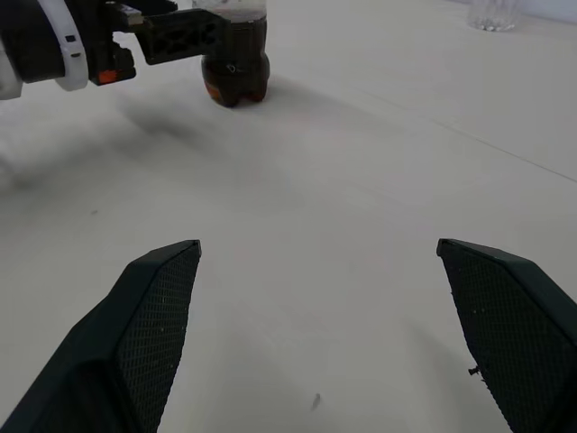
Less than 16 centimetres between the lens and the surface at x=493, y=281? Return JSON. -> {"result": true}
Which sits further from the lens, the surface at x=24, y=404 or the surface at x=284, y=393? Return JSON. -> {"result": "surface at x=284, y=393"}
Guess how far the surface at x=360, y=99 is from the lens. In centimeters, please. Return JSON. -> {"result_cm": 31.7}
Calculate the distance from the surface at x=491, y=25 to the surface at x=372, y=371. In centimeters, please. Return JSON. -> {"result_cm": 49.4}
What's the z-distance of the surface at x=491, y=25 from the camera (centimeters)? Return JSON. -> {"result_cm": 45.1}
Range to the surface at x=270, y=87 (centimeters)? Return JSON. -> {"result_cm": 33.5}
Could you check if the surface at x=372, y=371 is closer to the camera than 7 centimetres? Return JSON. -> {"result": false}
